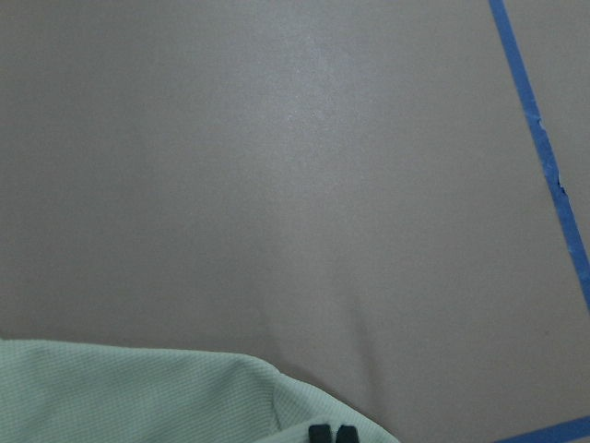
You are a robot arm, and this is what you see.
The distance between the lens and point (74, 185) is ten inches.
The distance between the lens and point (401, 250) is ten inches.
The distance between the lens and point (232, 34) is eleven inches.
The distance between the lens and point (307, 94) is ten inches.
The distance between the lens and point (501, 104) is eleven inches.
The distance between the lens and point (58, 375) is nine inches.
